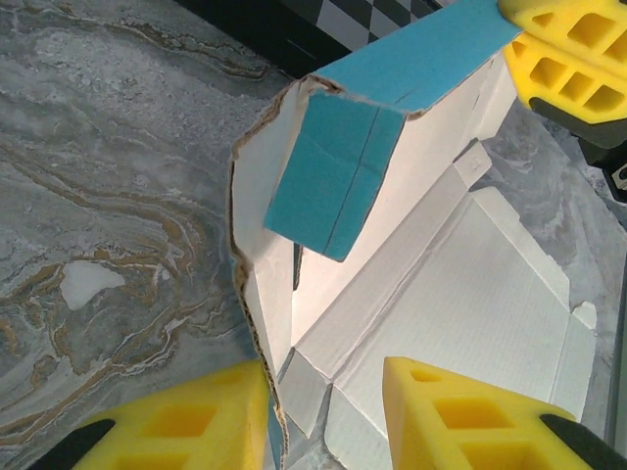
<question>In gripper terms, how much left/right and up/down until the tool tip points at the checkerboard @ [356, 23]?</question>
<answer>0.023 m to the right and 0.091 m up, roughly.</answer>
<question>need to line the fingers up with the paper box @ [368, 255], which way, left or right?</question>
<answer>Pretty sure it's right.</answer>
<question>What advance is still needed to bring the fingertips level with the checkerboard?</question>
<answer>0.245 m from the fingertips.</answer>
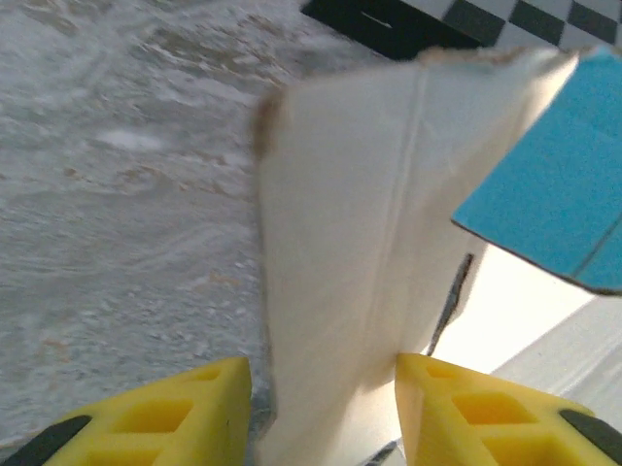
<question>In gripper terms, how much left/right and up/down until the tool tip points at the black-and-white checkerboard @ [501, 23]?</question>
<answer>0.125 m to the right and 0.090 m up, roughly.</answer>
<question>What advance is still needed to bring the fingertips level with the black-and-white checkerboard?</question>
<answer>0.232 m from the fingertips.</answer>
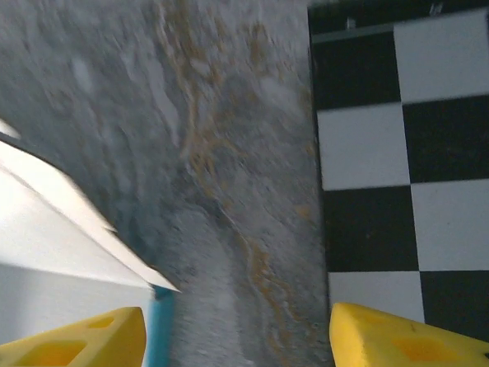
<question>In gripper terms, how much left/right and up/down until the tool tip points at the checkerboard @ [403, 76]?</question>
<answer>0.082 m to the right and 0.059 m up, roughly.</answer>
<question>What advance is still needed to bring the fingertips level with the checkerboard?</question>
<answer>0.096 m from the fingertips.</answer>
